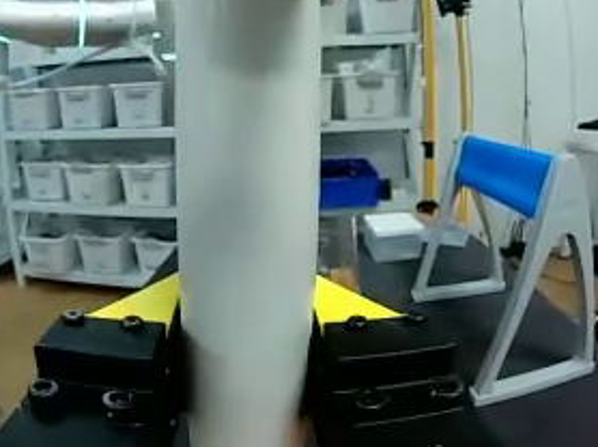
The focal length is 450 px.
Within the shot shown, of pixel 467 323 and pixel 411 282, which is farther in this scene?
pixel 411 282

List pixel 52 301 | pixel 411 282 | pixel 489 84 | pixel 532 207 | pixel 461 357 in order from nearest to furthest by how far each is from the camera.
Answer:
pixel 532 207 → pixel 461 357 → pixel 411 282 → pixel 52 301 → pixel 489 84

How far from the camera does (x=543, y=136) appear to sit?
8.837ft

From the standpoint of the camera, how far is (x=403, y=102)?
2532 millimetres

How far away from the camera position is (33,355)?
69.49 inches

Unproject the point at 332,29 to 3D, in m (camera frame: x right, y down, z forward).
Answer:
(0.177, -0.939, 2.069)

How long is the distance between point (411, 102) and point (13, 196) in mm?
2512

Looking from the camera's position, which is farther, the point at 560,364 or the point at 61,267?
the point at 61,267

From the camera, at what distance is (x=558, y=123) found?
267.1 cm

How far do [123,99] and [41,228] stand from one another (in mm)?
1189

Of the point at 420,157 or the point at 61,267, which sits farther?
the point at 420,157

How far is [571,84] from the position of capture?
260.3 centimetres

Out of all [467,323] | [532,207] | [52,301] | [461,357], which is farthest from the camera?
[52,301]

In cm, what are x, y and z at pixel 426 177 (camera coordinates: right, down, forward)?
(61.6, -20.2, 212.4)

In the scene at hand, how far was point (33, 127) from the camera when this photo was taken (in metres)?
2.194

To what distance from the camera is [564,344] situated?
0.530 meters

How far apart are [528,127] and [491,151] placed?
8.184 feet

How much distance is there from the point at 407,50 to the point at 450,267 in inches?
74.88

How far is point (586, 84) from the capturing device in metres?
2.602

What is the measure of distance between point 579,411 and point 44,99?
8.445 feet

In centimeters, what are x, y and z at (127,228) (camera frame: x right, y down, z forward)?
(-102.5, 6.1, 262.8)

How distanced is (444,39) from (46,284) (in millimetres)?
2866

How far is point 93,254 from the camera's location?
2380 mm
